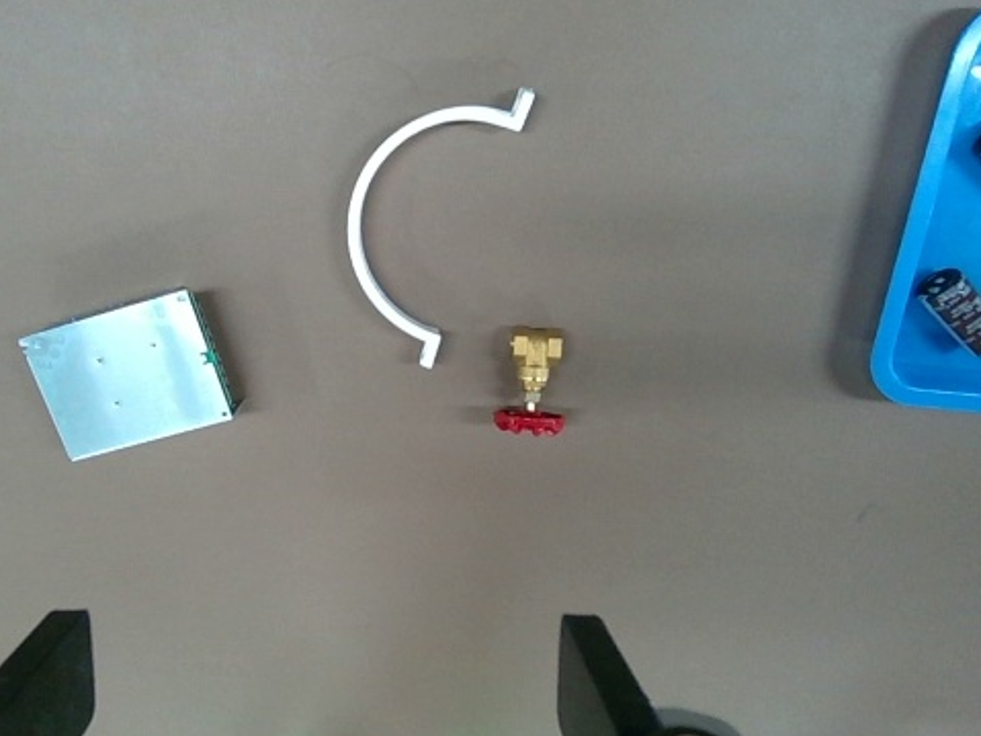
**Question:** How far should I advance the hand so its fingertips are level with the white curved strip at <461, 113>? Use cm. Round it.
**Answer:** 37

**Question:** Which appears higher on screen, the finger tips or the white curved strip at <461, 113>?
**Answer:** The white curved strip at <461, 113>

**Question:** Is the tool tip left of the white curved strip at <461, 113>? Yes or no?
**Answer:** Yes

